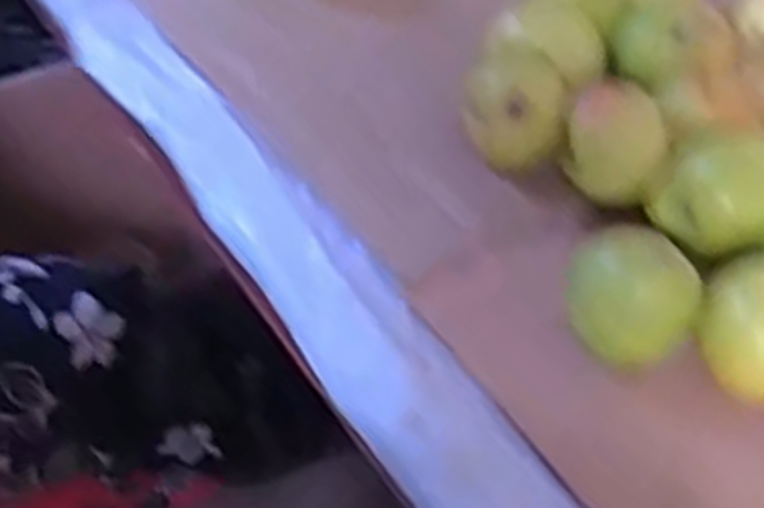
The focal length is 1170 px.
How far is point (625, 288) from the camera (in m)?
0.513
